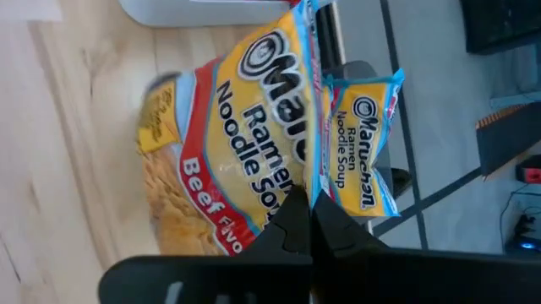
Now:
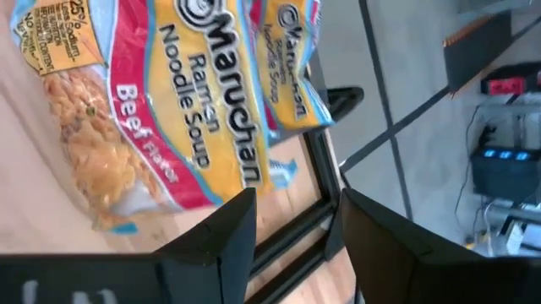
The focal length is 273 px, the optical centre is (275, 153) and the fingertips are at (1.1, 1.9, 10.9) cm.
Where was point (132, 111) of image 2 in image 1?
[200, 187]
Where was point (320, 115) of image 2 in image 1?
[387, 206]
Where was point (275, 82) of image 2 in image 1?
[343, 167]
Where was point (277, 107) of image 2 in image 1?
[342, 192]
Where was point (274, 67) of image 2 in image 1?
[343, 152]
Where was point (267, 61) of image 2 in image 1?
[337, 145]
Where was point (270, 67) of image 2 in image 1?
[339, 152]
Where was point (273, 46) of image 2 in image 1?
[345, 132]
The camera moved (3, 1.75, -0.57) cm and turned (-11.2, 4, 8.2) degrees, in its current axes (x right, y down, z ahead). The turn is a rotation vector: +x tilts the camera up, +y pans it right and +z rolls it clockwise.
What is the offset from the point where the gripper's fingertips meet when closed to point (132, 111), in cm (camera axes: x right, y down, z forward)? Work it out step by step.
Match in image 1: (200, 187)
Lens distortion: small
With the camera's turn undone = (200, 187) rotated by (11.2, -4, -8.2) degrees = (182, 146)
Shift in x = 182 − 132 = 50 px
Pixels from centre = 182 − 275 = -93 px
Depth = (focal length × move right − pixels from centre × move ahead) / shift = (273 × 3 − (-93) × (-0.57)) / 50 = (819 − 53.01) / 50 = 765.99 / 50 = 15.3 cm
Right of the camera = (x − centre x) × depth / focal length = (132 − 275) × 15.3 / 273 = -8.0 cm
Down from the camera = (y − centre y) × depth / focal length = (111 − 153) × 15.3 / 273 = -2.4 cm
Offset = (right, down, depth) − fingertips = (-8.0, -2.4, 15.3) − (1.1, 1.9, 10.9) = (-9.1, -4.3, 4.4) cm
Would the fingertips close on that exact spot? no
